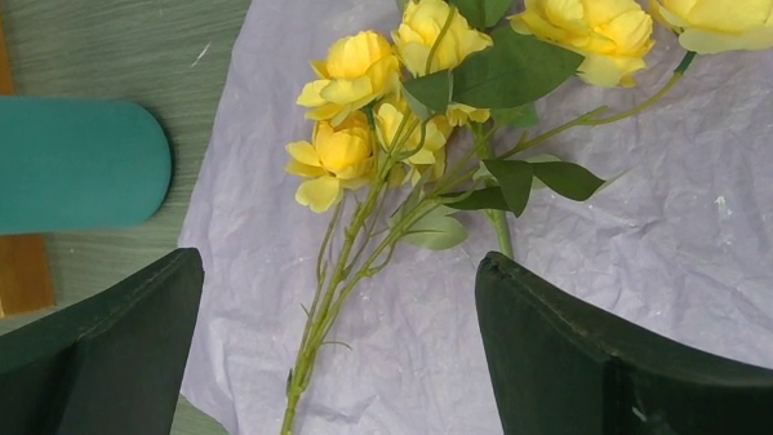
Q: Lateral offset, tool tip to the lilac paper at pixel (729, 247)?
A: right: 179 millimeters
Q: Ignoring left-right and up-down, how far ahead of the fingers along the approach axis is the lilac paper at pixel (729, 247)?
A: ~61 millimeters
